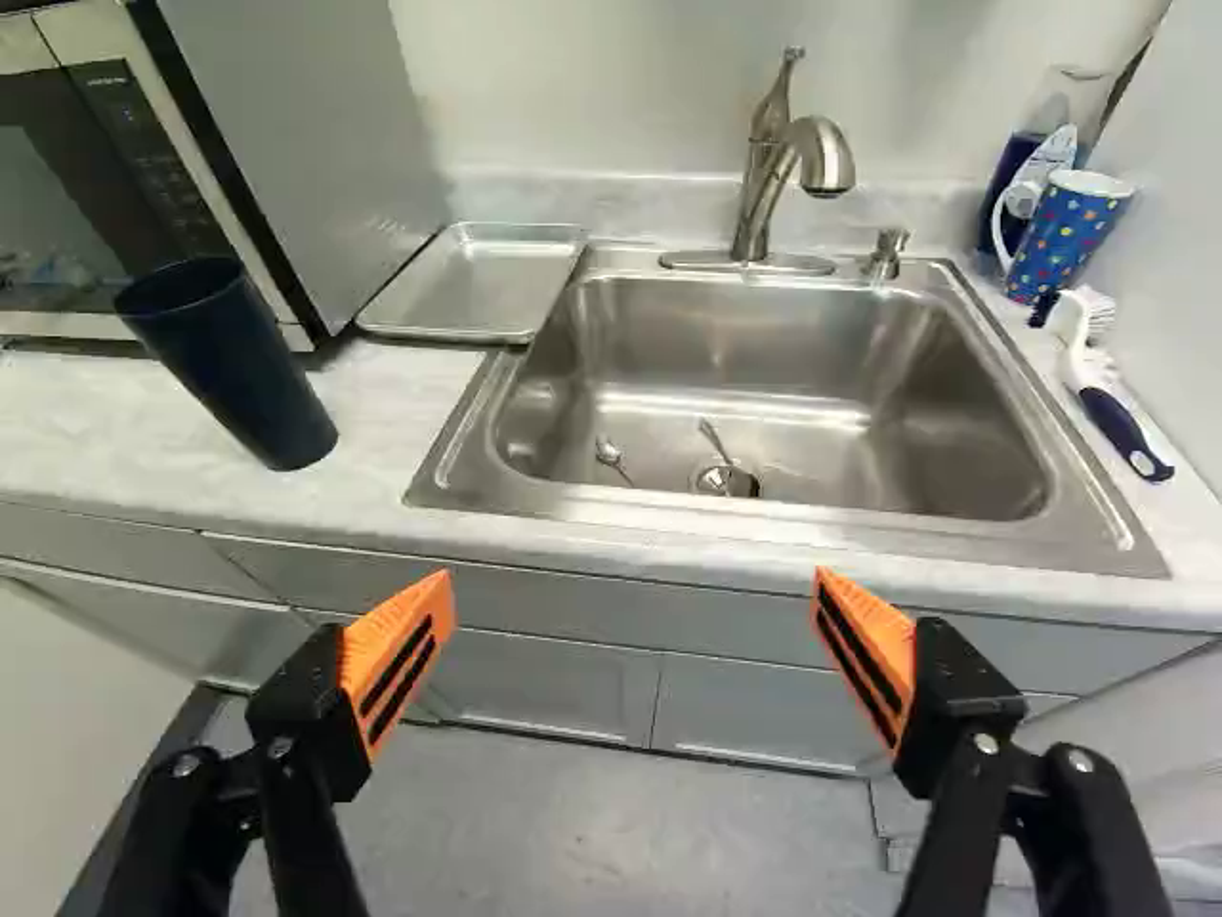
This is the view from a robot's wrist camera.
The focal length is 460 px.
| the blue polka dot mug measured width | 8.2 cm |
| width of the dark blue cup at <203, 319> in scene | 8.4 cm |
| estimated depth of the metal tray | 65.4 cm |
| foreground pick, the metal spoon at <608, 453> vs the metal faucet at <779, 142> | the metal faucet |
